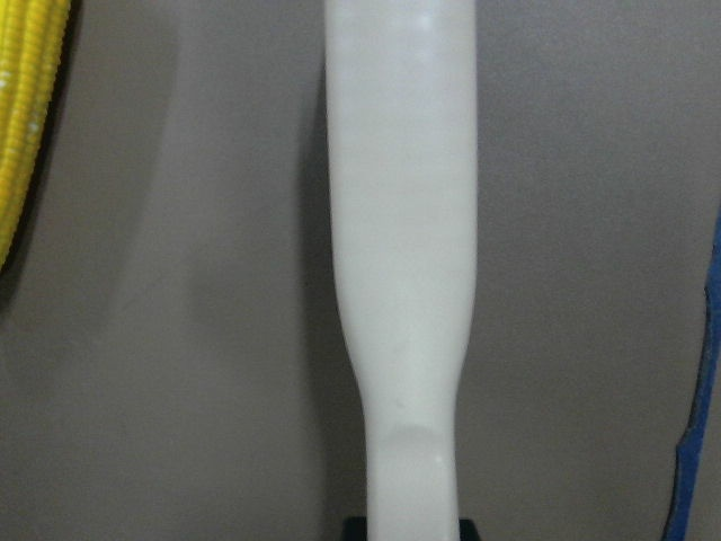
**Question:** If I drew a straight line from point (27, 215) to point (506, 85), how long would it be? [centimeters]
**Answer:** Approx. 22.1 cm

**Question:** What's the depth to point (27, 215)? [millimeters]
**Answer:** Approx. 240 mm

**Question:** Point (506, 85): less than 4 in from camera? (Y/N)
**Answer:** N

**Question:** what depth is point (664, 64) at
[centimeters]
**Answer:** Approx. 20.4 cm

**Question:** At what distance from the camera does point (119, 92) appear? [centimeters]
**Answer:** Approx. 23.2 cm

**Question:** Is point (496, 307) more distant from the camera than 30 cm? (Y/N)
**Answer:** N

